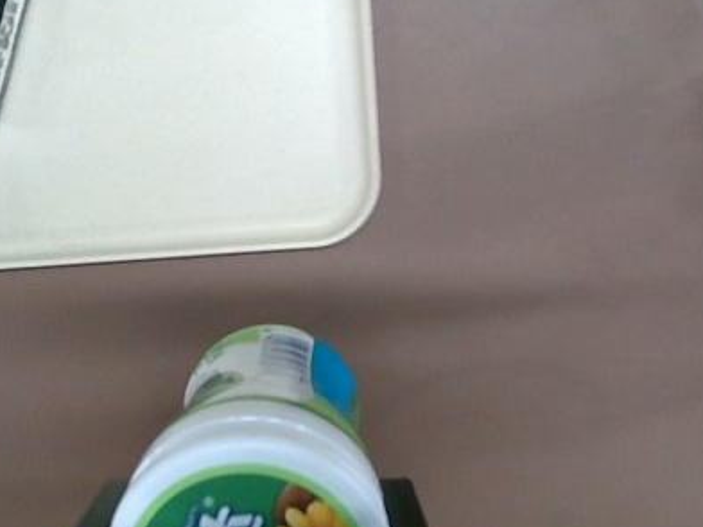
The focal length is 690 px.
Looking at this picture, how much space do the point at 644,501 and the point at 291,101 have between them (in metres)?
0.291

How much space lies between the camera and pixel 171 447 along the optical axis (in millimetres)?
125

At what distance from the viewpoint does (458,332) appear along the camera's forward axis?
1.215 ft

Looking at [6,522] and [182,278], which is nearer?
[182,278]

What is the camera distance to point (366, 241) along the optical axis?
1.181 ft

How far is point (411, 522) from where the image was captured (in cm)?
12.4

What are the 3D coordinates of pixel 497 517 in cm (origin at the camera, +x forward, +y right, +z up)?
(39.2, 8.1, -14.3)

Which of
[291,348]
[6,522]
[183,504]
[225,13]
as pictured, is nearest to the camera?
[183,504]

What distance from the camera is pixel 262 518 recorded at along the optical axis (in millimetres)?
122

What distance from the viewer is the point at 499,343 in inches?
14.64

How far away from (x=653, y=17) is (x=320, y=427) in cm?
29.9

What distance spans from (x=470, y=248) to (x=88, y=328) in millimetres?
208

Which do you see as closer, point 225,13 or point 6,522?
point 225,13

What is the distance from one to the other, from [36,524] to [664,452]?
13.97 inches

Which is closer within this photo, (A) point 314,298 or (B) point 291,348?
(B) point 291,348

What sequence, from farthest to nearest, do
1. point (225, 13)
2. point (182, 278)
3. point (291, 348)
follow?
point (182, 278)
point (225, 13)
point (291, 348)

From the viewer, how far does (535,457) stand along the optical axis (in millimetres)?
385

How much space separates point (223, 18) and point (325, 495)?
27.4 centimetres

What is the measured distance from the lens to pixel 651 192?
0.358 metres

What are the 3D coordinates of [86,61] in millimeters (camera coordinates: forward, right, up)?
(338, -133, 101)

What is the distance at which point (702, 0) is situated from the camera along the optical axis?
0.340 meters

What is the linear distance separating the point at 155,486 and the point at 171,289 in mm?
251

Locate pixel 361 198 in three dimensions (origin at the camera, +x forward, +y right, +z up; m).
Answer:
(0.351, 0.004, 0.033)
